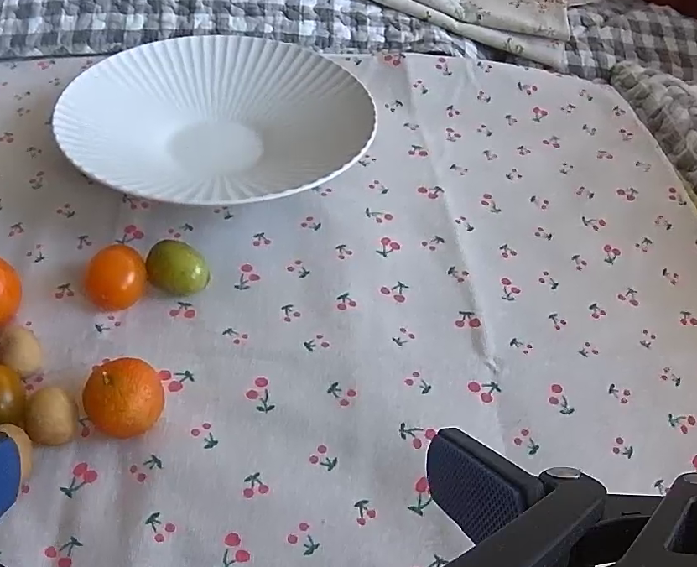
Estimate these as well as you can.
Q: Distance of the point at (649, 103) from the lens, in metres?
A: The point at (649, 103) appears at a camera distance of 0.501 m.
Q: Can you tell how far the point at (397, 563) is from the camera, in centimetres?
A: The camera is separated from the point at (397, 563) by 24.5 cm.
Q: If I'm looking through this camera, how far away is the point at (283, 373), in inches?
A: The point at (283, 373) is at a depth of 11.9 in.
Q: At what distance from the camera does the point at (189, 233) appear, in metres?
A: In camera coordinates, the point at (189, 233) has a depth of 0.364 m.
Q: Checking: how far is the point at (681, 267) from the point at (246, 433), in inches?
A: The vector from the point at (681, 267) to the point at (246, 433) has a length of 12.1 in.
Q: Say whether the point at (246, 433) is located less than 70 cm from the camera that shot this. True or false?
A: True.
